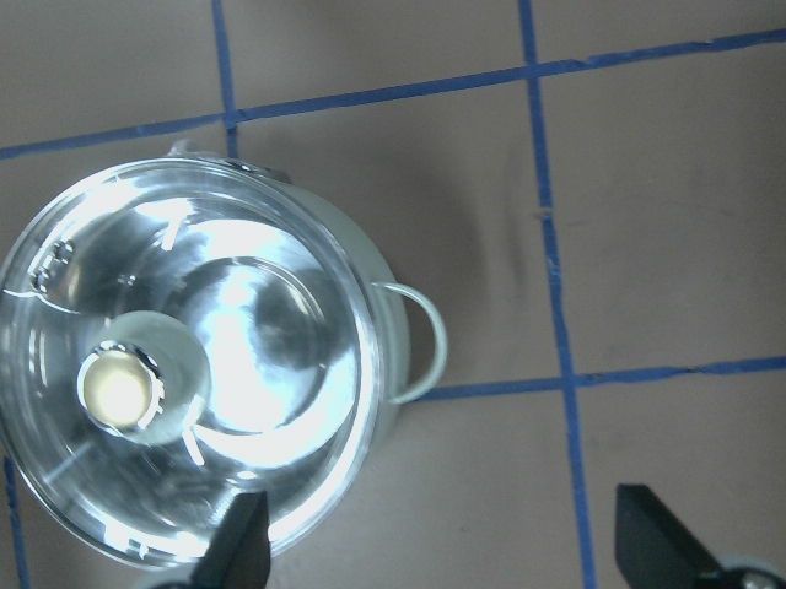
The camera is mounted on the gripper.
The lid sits 0.186 metres from the gripper's fingertips.
